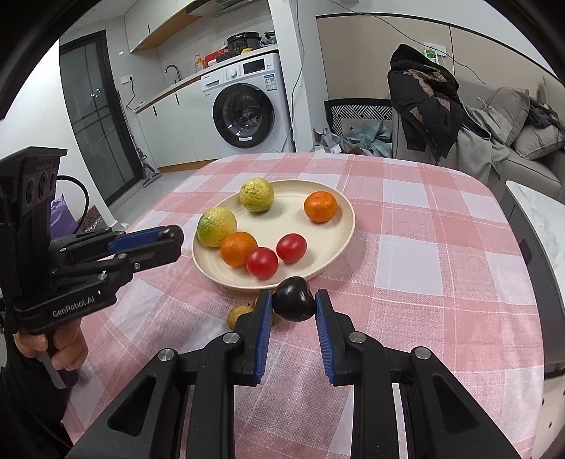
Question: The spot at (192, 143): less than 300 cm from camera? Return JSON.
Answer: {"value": true}

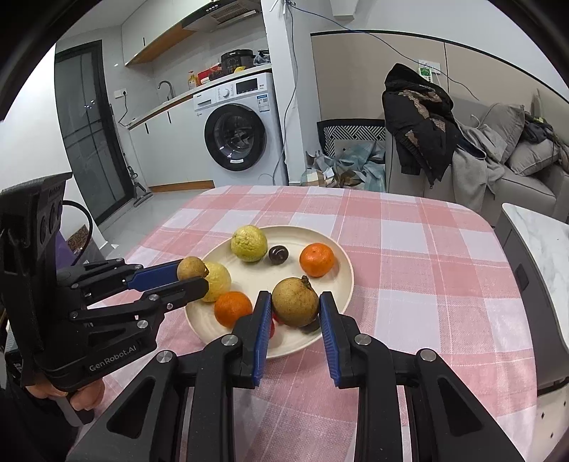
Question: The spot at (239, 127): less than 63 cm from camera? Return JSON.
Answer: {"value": false}

